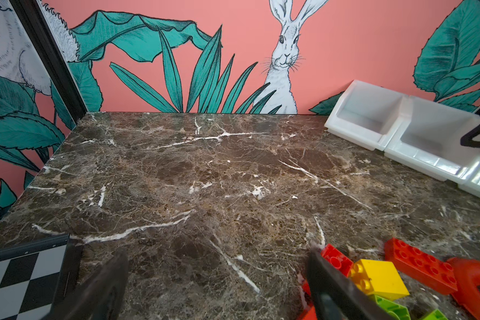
To bring the tool in line with the yellow brick at (376, 278), nudge it right.
Along the tool axis, the yellow brick at (376, 278) sits beyond the tool tip by 6.8 cm.
In the tool frame, the up-or-down offset from the tool line to the yellow brick at (376, 278) is 12.4 cm down.
